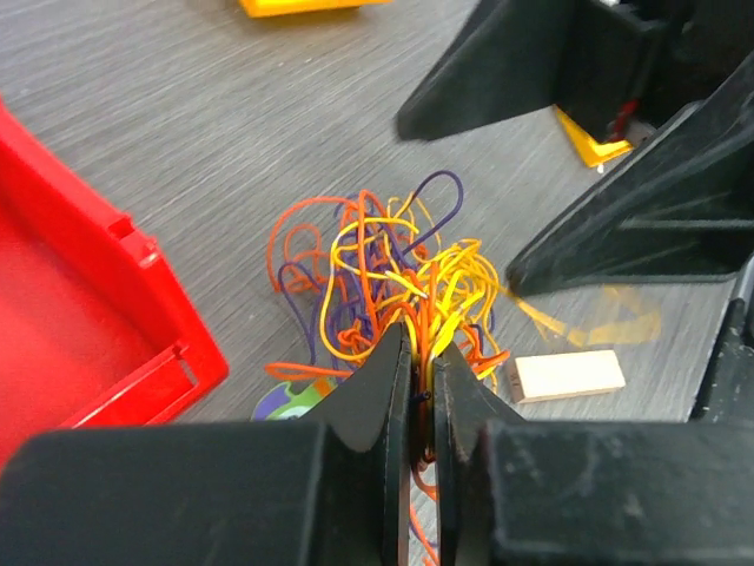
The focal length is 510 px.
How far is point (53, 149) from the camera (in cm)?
27.5
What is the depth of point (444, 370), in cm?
11.1
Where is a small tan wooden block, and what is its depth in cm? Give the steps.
Location: (557, 376)
Opposite edges: (563, 354), (568, 396)
Size in the image = √((568 - 563)² + (396 - 354)²) = 42 px
Real size ≈ 2.6 cm
Distance = focal length · real size / size in the image = 510 · 2.6 / 42 = 31.6 cm
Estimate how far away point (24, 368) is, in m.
0.222
